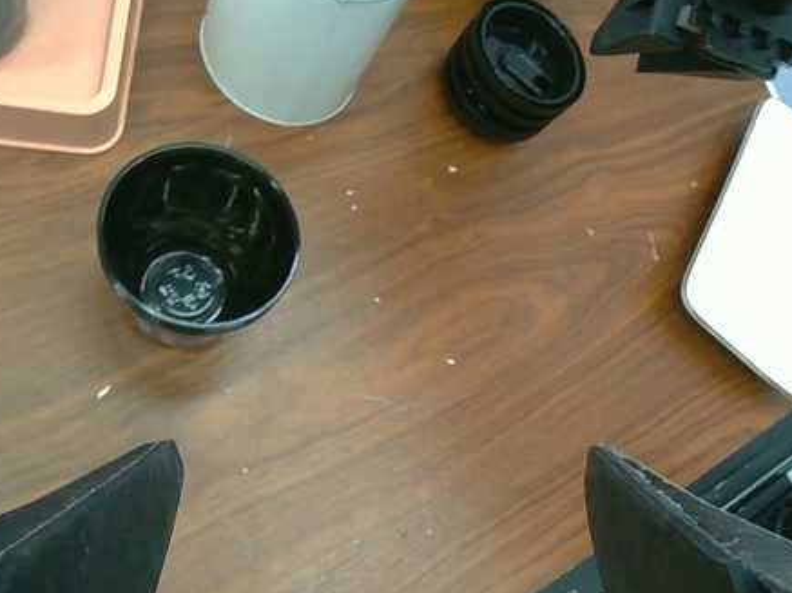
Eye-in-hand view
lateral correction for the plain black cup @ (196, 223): left
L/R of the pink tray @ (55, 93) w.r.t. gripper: left
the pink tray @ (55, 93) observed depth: 39.2 cm
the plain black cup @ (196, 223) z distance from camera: 37.6 cm
